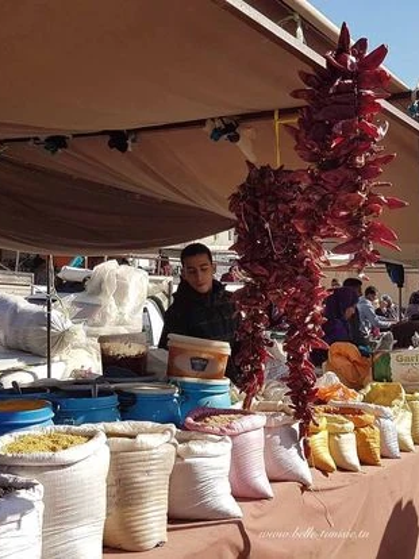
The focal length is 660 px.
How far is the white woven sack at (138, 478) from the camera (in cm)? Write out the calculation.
Edges: (138, 421), (138, 551)
True size ≈ 38.6 cm
Size in pixels = 551 - 421 = 130 px
Depth = focal length × true size / size in pixels = 660 × 38.6 / 130 = 196.0 cm
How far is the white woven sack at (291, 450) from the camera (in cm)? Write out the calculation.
Edges: (274, 412), (291, 482)
True size ≈ 29.6 cm
Size in pixels = √((291 - 274)² + (482 - 412)²) = 72 px
Depth = focal length × true size / size in pixels = 660 × 29.6 / 72 = 271.3 cm
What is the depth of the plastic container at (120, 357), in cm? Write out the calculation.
Edges: (100, 352), (148, 352)
True size ≈ 25.3 cm
Size in pixels = 148 - 100 = 48 px
Depth = focal length × true size / size in pixels = 660 × 25.3 / 48 = 347.9 cm
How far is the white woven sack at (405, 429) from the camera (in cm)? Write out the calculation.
Edges: (402, 407), (408, 451)
True size ≈ 26.5 cm
Size in pixels = √((408 - 402)² + (451 - 407)²) = 44 px
Depth = focal length × true size / size in pixels = 660 × 26.5 / 44 = 397.5 cm
